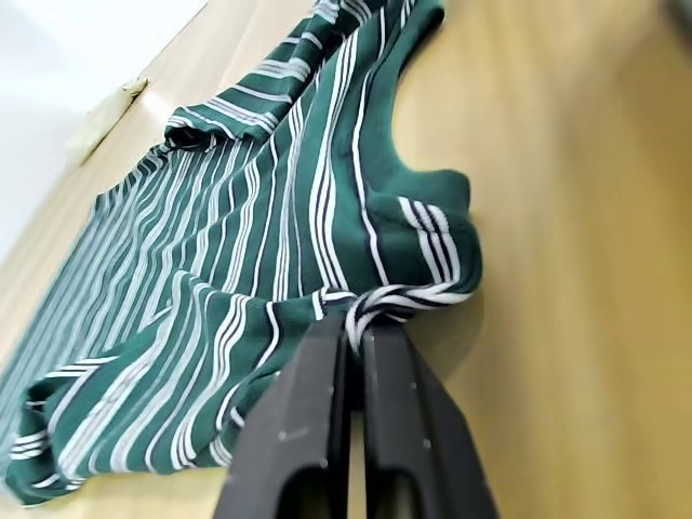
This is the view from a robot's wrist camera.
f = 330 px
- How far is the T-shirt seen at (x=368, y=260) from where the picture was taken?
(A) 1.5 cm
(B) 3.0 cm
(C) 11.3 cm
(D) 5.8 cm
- C
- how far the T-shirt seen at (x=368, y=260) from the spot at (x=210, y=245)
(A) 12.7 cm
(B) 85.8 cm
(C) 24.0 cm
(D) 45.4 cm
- A
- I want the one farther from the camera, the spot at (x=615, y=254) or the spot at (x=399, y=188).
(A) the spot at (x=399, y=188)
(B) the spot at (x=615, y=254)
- A
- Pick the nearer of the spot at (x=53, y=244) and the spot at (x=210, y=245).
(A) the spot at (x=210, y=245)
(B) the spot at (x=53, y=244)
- A
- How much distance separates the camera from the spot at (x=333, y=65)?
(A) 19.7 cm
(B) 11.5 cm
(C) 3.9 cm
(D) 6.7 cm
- A
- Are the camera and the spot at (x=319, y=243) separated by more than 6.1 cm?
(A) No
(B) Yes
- B
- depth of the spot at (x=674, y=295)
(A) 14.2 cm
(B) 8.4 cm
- B
